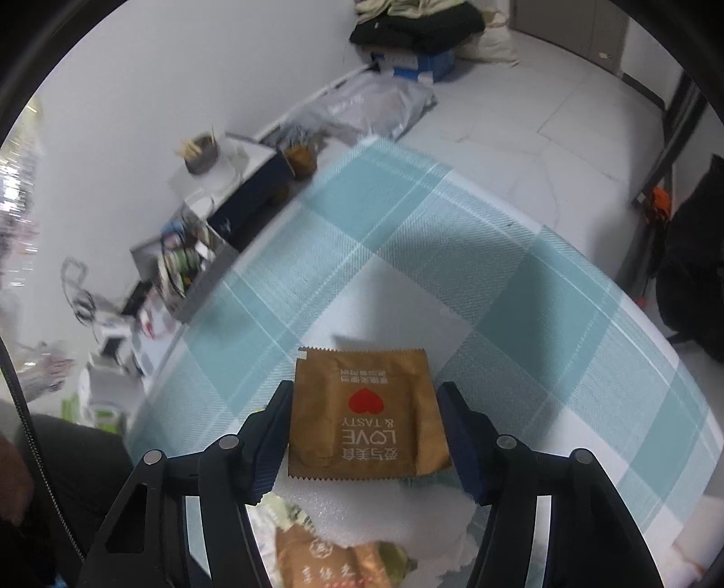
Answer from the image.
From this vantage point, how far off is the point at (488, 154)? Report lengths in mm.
665 mm.
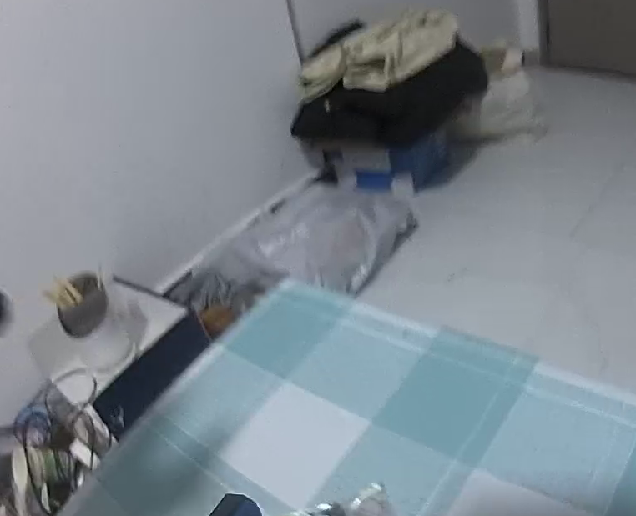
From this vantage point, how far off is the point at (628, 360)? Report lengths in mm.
745 mm.
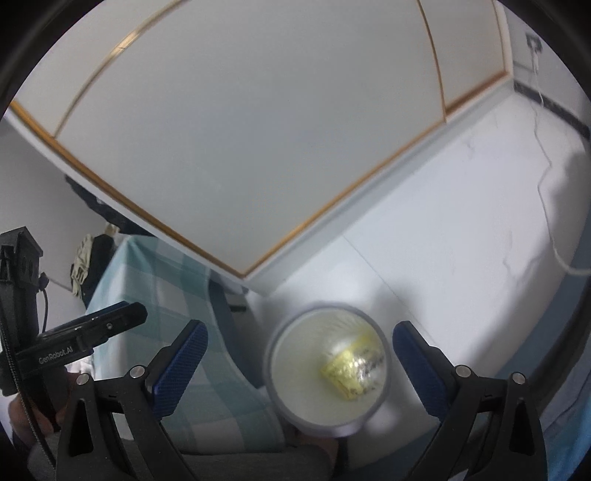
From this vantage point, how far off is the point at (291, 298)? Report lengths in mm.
639 mm.
